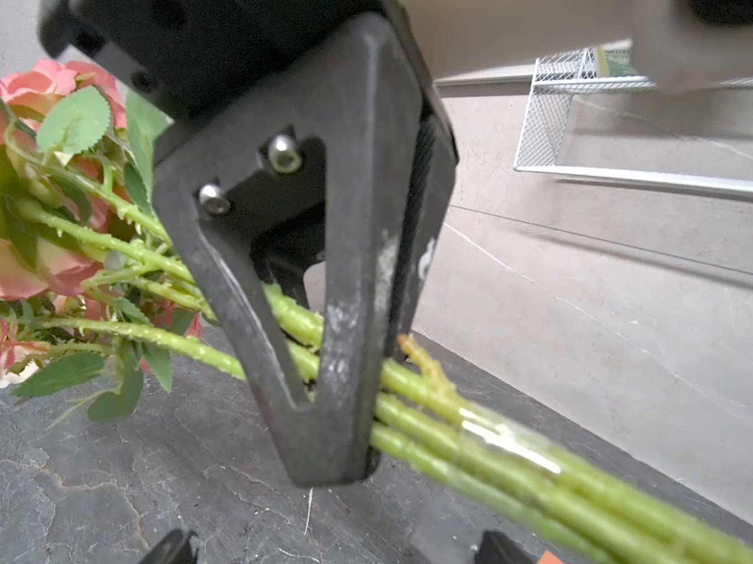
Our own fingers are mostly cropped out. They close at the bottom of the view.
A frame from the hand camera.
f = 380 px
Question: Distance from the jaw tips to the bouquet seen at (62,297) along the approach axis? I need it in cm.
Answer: About 10.4 cm, forward only.

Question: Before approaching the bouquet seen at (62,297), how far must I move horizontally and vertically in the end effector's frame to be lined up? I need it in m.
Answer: Shift 0.136 m to the left and 0.022 m up.

